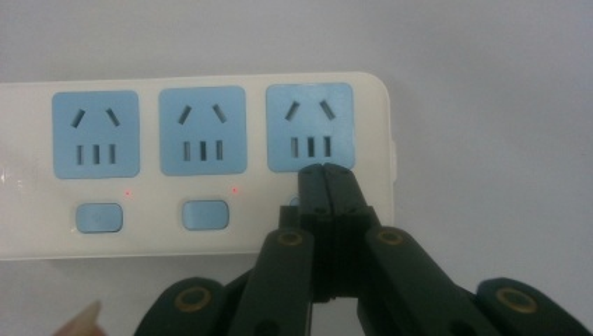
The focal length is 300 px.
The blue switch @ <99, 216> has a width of 1.1 centimetres.
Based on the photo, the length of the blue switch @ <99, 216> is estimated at 1.8 centimetres.
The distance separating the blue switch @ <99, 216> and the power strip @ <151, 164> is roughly 2.9 centimetres.
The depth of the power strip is 11.8 centimetres.
